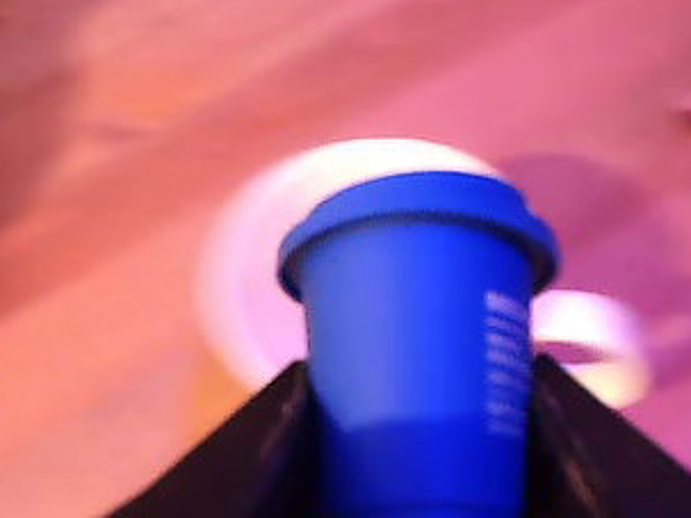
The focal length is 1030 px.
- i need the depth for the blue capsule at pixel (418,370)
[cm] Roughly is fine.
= 11
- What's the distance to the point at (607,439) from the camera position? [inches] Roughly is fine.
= 4
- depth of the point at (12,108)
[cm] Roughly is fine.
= 42
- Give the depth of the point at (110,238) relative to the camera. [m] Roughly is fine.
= 0.38
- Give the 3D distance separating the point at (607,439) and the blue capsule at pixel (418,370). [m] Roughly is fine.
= 0.02
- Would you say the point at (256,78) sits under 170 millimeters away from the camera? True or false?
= False.
